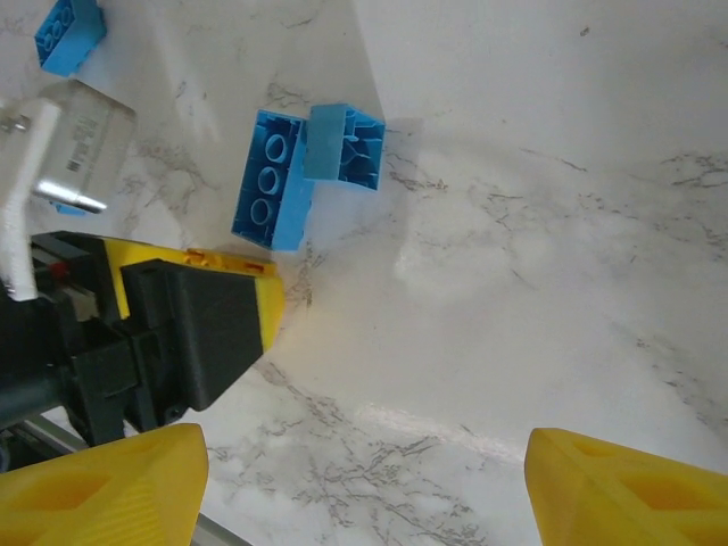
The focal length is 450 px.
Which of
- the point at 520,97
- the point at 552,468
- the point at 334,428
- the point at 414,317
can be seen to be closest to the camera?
the point at 552,468

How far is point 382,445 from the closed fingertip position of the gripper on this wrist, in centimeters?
12.6

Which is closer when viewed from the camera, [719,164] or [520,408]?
[719,164]

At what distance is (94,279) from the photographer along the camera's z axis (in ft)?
0.599

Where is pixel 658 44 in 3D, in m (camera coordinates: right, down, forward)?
(0.099, -0.078, 0.149)

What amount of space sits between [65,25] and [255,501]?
14.35 inches

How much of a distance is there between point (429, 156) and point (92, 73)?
313 mm

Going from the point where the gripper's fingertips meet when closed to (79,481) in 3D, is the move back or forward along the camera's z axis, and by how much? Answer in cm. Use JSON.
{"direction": "back", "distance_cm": 2.2}

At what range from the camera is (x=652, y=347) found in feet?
0.497

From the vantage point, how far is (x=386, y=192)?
0.682 feet

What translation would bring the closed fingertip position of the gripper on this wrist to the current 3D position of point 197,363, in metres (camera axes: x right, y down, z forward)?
(-0.064, -0.003, 0.077)

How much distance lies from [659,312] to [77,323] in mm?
196

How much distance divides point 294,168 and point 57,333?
116 millimetres

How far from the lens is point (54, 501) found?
70 mm

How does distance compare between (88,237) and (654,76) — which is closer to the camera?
(654,76)

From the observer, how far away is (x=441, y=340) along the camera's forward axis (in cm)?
19.4

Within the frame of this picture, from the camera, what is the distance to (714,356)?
0.466ft

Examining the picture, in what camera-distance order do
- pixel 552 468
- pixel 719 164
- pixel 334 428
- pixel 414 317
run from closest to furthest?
pixel 552 468, pixel 719 164, pixel 414 317, pixel 334 428

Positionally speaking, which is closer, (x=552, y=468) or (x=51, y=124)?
(x=552, y=468)

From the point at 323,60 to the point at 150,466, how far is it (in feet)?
0.689

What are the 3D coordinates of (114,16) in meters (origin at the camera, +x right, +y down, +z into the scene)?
(-0.190, -0.198, 0.337)

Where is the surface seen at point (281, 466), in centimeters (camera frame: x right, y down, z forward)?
(-4.6, 10.6, 24.7)

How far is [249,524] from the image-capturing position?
0.263 meters

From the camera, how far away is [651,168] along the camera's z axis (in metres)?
0.151

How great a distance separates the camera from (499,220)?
179mm

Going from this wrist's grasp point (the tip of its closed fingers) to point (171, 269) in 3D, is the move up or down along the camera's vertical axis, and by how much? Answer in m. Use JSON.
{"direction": "up", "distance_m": 0.039}

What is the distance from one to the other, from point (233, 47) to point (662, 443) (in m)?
0.286
